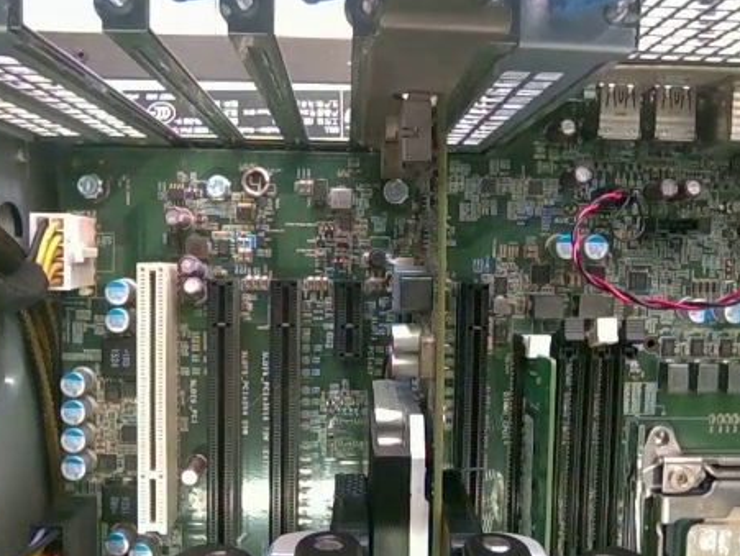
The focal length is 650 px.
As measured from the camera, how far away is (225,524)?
214 millimetres

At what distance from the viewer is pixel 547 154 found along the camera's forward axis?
217 millimetres

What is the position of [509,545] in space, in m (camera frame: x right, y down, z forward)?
(0.023, 0.045, 0.107)

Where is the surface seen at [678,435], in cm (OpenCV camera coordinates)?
(10.7, 5.4, 22.0)

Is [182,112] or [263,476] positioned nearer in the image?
[182,112]

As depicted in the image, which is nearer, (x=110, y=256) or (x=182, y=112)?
(x=182, y=112)

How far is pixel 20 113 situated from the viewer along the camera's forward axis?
0.545ft

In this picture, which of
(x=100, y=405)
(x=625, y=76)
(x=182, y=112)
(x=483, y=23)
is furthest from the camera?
(x=100, y=405)

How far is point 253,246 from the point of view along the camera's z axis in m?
0.215

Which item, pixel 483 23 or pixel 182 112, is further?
pixel 182 112

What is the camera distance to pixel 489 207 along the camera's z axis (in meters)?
0.217

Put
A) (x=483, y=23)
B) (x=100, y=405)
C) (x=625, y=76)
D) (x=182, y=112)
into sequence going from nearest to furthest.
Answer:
(x=483, y=23), (x=182, y=112), (x=625, y=76), (x=100, y=405)

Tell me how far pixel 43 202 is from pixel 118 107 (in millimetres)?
69

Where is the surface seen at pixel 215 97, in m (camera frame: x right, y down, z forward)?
(-0.036, -0.042, 0.153)

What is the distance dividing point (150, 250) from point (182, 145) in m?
0.036

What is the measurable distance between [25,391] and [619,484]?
0.200 metres

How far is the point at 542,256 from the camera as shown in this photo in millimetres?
218

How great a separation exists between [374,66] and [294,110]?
0.145 ft

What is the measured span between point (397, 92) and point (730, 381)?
0.515ft

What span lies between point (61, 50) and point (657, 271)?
0.189 metres

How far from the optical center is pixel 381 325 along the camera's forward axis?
21.6 cm

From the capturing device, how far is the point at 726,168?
217 millimetres

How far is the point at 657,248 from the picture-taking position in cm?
21.9
